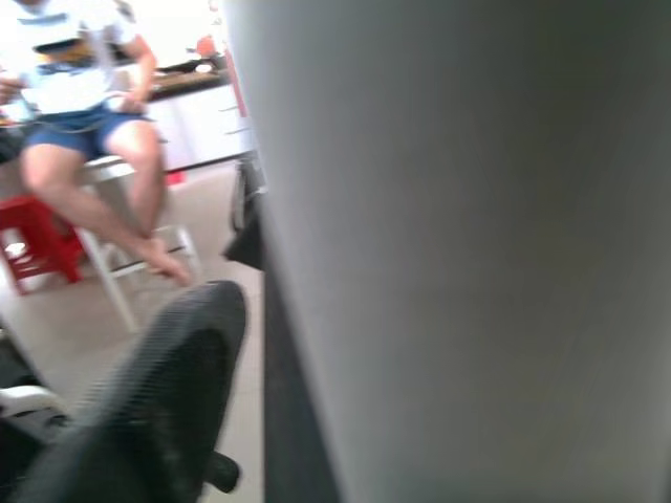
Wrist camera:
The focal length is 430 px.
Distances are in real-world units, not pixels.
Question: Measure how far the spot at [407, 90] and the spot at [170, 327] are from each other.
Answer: Roughly 5.6 centimeters in a straight line.

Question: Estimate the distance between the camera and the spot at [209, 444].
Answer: Looks like 7.2 centimeters.

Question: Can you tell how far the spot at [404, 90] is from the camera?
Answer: Approximately 6.3 centimeters.

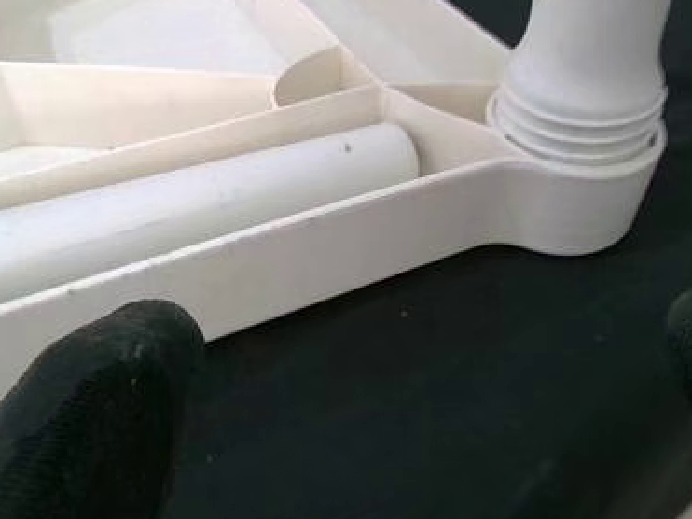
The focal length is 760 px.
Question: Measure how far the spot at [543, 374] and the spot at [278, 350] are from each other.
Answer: Roughly 7.6 centimeters in a straight line.

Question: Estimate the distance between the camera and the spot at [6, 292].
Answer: Looks like 18.4 centimeters.

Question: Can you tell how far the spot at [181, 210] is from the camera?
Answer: Approximately 19.8 centimeters.

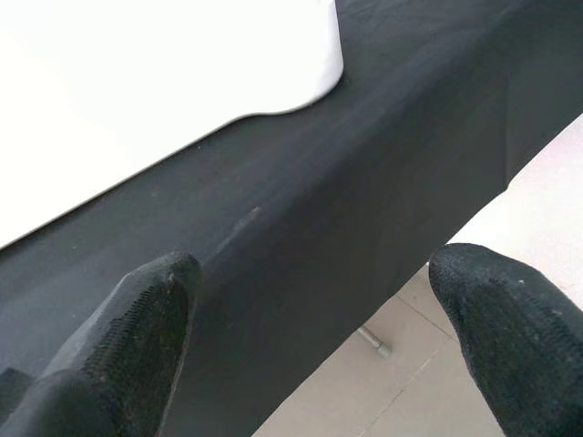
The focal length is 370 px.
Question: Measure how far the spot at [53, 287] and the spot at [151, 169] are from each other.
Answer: Roughly 7.0 centimeters in a straight line.

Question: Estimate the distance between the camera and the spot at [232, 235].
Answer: Looks like 14.5 centimeters.

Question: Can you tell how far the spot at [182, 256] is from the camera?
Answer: Approximately 9.4 centimeters.

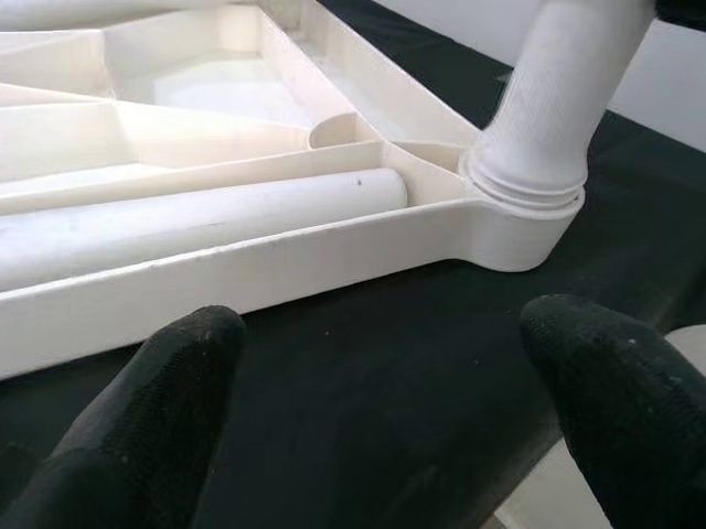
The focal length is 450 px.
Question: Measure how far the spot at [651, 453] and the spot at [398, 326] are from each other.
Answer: Roughly 11.8 centimeters in a straight line.

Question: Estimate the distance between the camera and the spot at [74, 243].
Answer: Looks like 13.5 centimeters.

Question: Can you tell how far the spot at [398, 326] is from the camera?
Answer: Approximately 18.0 centimeters.

